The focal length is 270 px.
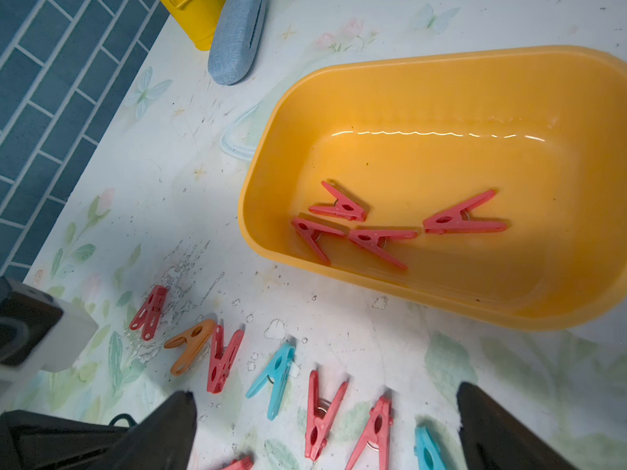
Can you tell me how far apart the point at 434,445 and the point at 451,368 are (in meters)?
0.05

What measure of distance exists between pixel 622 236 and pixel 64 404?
0.53 m

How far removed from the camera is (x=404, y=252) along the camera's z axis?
23.0 cm

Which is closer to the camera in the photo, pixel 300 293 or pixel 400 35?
pixel 300 293

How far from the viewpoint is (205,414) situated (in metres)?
0.25

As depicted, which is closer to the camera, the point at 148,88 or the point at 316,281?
the point at 316,281

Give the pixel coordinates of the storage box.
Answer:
(430, 56)

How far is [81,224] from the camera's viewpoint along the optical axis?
446 millimetres

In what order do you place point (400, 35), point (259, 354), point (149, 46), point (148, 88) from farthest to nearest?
point (149, 46) > point (148, 88) > point (400, 35) > point (259, 354)

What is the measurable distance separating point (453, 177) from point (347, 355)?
16.7cm

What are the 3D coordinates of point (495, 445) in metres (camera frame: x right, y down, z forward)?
(0.049, 0.053, 0.070)

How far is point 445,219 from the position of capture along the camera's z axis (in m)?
0.22

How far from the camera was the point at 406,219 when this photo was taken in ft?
0.78

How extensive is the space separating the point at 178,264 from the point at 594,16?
18.33 inches

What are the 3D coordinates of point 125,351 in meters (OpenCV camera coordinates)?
(-0.219, 0.127, 0.318)

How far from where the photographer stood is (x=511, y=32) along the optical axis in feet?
0.86

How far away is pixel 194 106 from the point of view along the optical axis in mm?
429

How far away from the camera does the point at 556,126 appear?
0.665 feet
